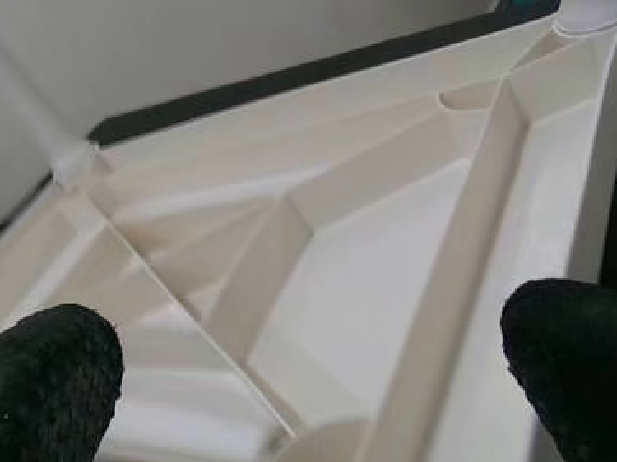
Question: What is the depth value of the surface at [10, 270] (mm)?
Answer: About 495 millimetres

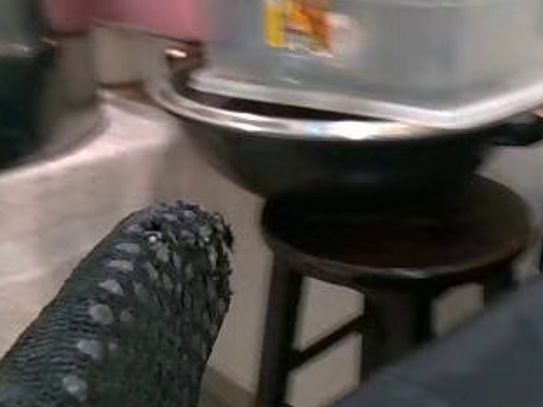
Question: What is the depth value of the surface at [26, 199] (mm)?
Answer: About 763 millimetres

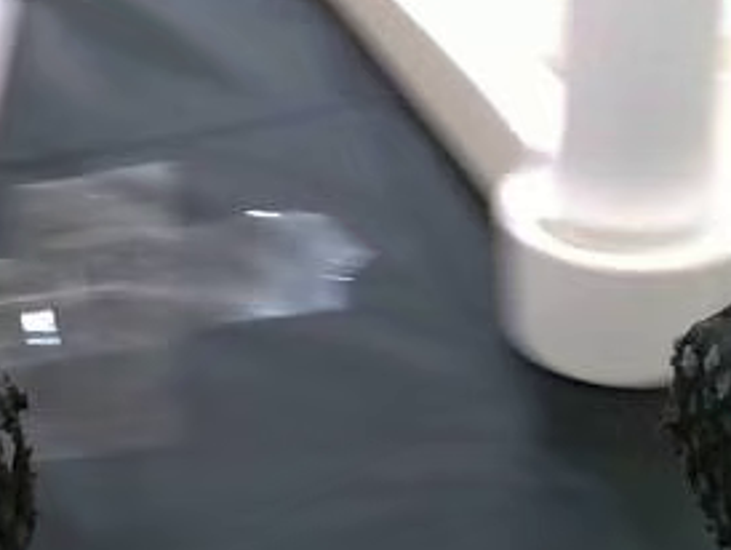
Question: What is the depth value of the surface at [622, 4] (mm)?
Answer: About 234 millimetres

